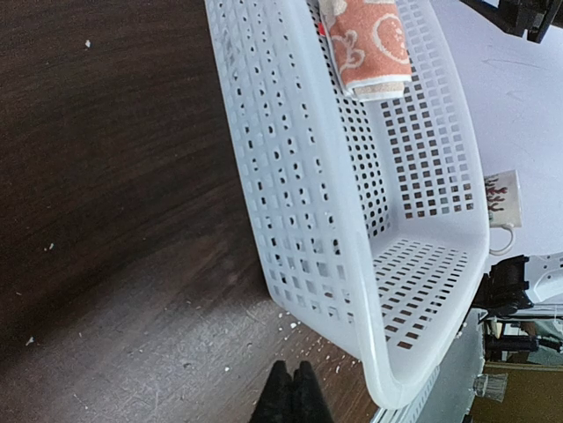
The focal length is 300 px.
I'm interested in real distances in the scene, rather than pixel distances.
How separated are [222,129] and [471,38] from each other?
1.748 feet

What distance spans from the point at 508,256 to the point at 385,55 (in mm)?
555

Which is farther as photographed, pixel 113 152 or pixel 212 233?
pixel 212 233

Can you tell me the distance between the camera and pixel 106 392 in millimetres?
117

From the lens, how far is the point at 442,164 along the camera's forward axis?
0.911 ft

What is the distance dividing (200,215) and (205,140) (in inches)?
1.84

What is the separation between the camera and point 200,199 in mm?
169

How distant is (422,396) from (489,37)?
2.069 ft

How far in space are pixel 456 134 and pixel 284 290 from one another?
238mm

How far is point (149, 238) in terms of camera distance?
146mm

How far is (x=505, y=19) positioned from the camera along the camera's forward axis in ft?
0.532

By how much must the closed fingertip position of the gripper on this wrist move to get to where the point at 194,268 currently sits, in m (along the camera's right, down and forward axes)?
(-0.055, -0.026, 0.069)

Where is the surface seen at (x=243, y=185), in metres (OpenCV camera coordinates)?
(-0.027, -0.021, 0.175)

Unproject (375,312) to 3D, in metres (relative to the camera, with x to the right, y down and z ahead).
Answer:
(0.029, 0.031, 0.093)

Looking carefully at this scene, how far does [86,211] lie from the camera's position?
12.3cm

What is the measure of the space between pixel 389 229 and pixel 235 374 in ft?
0.721

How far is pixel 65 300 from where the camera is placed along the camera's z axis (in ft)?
0.364

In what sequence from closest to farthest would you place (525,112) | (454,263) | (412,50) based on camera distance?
1. (454,263)
2. (412,50)
3. (525,112)

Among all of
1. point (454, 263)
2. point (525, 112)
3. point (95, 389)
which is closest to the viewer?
point (95, 389)

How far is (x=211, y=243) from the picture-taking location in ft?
0.561

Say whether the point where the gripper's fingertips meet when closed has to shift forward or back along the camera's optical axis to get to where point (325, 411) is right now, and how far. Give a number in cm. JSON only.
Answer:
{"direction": "back", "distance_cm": 3.0}

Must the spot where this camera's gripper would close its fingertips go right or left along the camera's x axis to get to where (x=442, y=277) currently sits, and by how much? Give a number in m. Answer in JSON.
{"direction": "right", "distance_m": 0.127}

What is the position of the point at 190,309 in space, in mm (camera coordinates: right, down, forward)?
(-56, 51, 158)

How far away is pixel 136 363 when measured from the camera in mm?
131

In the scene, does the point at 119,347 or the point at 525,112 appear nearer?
the point at 119,347

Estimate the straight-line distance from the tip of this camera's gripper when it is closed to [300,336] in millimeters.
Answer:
126

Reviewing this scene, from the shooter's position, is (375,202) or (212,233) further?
(375,202)
